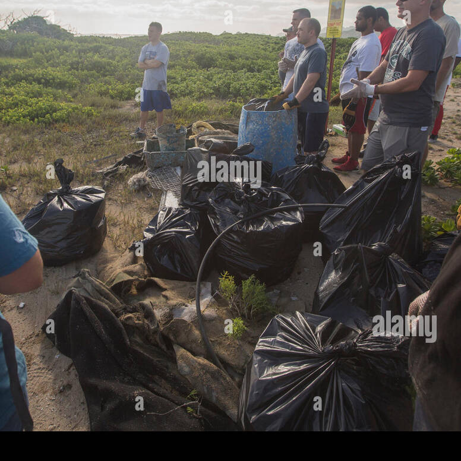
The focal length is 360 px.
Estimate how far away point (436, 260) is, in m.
2.332
